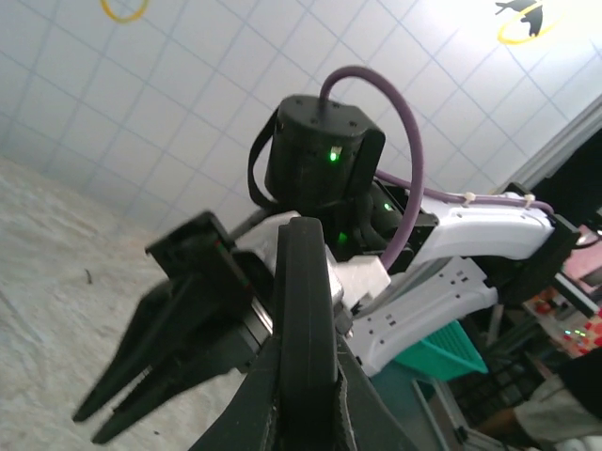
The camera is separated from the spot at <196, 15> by fifty-four centimetres.
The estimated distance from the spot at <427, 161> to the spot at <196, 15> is forty-eight centimetres.
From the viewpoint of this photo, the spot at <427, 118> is sixty-seven centimetres away.
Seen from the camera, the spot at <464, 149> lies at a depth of seventy-one centimetres.
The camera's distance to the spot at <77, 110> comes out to fifty-nine centimetres.
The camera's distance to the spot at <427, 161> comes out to seventy-two centimetres.
